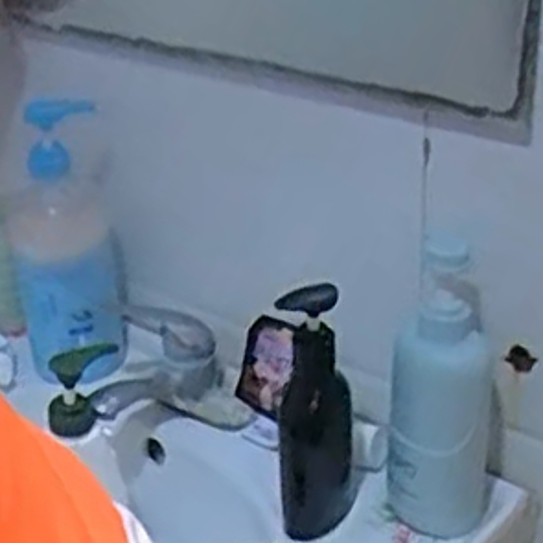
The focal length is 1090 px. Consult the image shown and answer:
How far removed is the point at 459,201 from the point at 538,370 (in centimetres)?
14.2

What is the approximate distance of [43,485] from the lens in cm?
29.0

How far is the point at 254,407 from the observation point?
0.955 meters

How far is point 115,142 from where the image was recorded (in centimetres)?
98.7

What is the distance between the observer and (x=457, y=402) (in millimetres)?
769

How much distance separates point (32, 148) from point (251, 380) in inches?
11.12

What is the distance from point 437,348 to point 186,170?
301 mm

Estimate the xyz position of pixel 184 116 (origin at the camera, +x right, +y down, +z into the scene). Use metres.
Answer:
(-0.074, -0.132, 0.930)

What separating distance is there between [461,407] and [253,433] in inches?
8.92

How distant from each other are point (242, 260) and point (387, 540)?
27.8 centimetres

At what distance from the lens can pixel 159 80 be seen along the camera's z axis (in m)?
0.928

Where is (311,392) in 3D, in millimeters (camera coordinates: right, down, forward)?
(29, 89, 797)

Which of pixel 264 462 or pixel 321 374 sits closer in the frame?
pixel 321 374

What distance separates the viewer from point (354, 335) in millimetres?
914

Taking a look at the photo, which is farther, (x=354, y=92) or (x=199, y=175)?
(x=199, y=175)

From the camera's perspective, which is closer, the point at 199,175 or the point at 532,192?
the point at 532,192

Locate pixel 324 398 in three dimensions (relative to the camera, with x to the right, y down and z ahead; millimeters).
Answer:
(39, 93, 799)

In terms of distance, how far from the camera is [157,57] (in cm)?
91.8

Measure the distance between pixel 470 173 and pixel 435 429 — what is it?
0.183m

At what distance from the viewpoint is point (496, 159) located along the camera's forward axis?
0.767 meters

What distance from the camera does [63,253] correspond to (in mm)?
976
